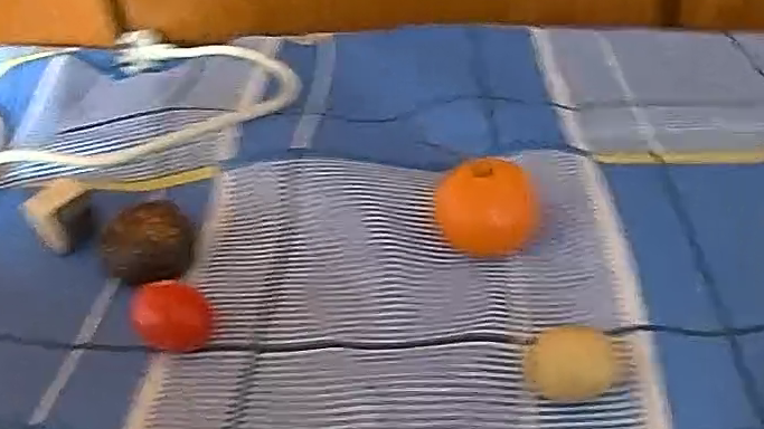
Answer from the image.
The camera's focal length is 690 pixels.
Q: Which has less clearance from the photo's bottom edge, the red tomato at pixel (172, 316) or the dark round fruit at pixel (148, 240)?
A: the red tomato
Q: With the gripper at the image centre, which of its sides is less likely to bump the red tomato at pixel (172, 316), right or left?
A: right
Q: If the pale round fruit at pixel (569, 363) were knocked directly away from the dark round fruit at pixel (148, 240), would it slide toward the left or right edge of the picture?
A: right
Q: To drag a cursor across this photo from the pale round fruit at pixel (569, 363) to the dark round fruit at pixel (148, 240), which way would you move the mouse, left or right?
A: left
